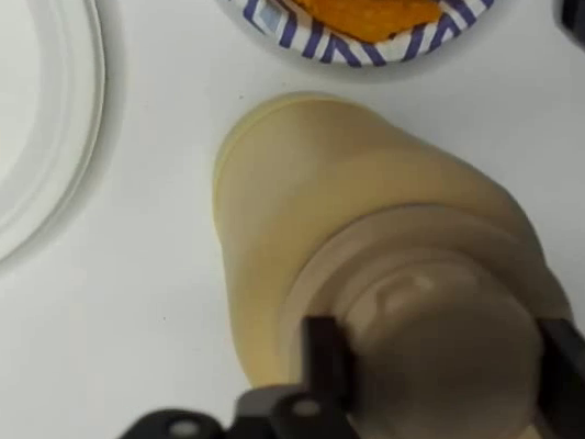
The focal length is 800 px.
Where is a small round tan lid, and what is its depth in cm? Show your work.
Position in the image: (442, 333)
Opposite edges: (361, 368), (540, 347)
Apparent size = sqrt((540 - 361)^2 + (368 - 347)^2) = 180 px
True size ≈ 3.5 cm
Distance from the camera = focal length * true size / apparent size = 800 * 3.5 / 180 = 15.6 cm
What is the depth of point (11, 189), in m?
0.390
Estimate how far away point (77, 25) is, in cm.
36.2
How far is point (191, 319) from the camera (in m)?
0.424
